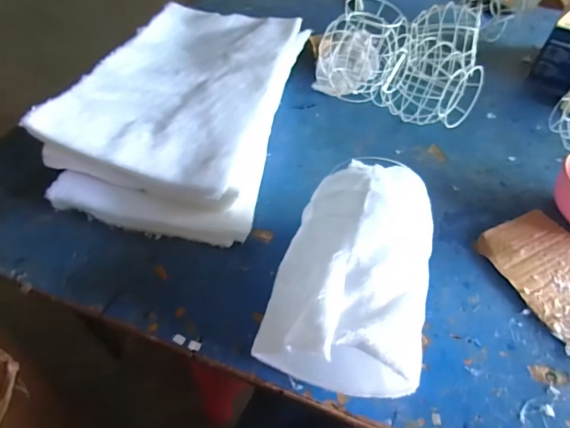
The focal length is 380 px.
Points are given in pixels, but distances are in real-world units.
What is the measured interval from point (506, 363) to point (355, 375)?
17.8 centimetres

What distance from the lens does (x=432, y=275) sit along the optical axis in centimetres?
48.4

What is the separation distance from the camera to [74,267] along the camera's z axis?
462 mm

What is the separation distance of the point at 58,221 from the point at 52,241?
1.32 inches

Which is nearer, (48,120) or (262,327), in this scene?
(262,327)

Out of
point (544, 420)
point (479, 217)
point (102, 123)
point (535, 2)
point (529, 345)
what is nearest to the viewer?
point (544, 420)

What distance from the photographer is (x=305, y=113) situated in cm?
69.4

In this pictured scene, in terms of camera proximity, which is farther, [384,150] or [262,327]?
[384,150]

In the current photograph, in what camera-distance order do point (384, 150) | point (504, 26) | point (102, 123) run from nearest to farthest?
1. point (102, 123)
2. point (384, 150)
3. point (504, 26)

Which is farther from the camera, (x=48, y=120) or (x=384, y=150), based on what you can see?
(x=384, y=150)

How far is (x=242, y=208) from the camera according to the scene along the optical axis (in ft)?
1.691

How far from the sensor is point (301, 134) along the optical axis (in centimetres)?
64.5

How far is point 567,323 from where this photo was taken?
444 mm

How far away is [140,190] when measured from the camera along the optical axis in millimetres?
515

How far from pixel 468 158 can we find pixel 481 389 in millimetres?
379

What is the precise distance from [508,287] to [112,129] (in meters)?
0.542

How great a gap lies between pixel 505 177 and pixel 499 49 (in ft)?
1.424

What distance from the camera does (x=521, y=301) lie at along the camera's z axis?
46.4 cm

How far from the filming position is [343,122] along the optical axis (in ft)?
2.245

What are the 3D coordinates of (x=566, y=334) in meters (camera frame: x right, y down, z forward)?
(0.321, 0.137, 0.434)

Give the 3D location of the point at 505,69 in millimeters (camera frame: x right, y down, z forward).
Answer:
(482, -317, 833)

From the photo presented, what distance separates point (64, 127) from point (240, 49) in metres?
0.296

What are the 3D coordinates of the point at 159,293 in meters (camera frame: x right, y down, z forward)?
(-0.147, 0.093, 0.449)
